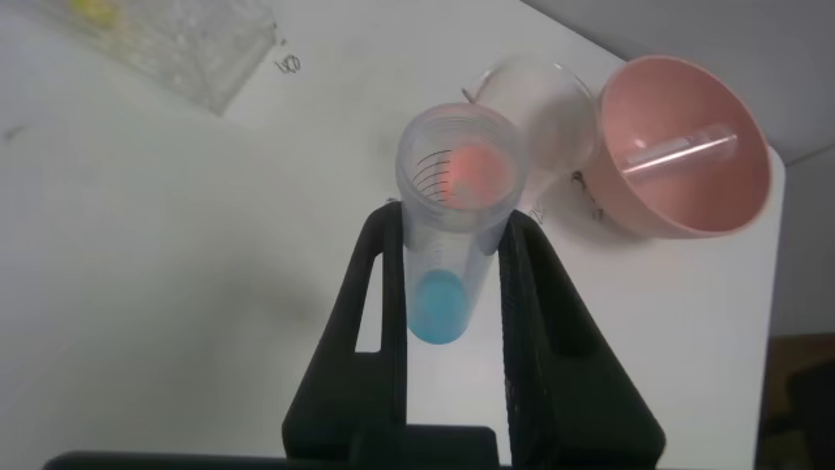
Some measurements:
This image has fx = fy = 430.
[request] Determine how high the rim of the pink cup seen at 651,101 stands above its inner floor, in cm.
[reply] roughly 6.3 centimeters
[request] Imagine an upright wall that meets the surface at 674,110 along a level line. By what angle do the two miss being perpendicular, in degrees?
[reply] roughly 56°
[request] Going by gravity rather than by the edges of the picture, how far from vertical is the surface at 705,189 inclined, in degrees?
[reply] roughly 22°
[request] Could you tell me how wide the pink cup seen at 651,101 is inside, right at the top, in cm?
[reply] roughly 14.2 centimeters
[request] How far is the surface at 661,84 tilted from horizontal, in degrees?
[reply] roughly 63°
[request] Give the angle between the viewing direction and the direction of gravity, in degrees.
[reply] roughly 22°
